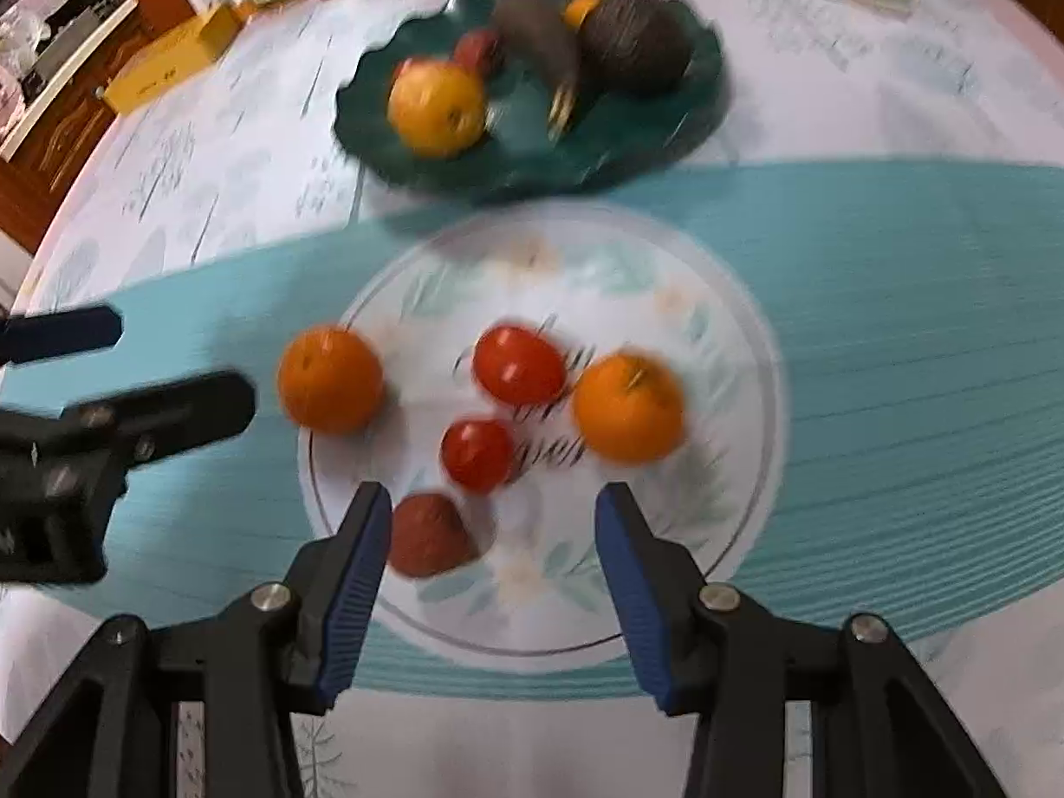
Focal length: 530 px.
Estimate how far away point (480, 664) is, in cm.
16.6
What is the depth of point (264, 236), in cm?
30.0
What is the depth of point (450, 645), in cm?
17.1
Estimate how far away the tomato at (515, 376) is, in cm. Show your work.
Physical size ≈ 2.7 cm
Edge pixels: (506, 403), (533, 331)
Size in the image = sqrt((533 - 506)^2 + (403 - 331)^2) = 77 px
Distance = focal length * physical size / size in the image = 530 * 2.7 / 77 = 18.6 cm
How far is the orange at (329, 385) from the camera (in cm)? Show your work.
Physical size ≈ 4.3 cm
Edge pixels: (329, 325), (329, 433)
Size in the image = 433 - 325 = 108 px
Distance = focal length * physical size / size in the image = 530 * 4.3 / 108 = 21.1 cm
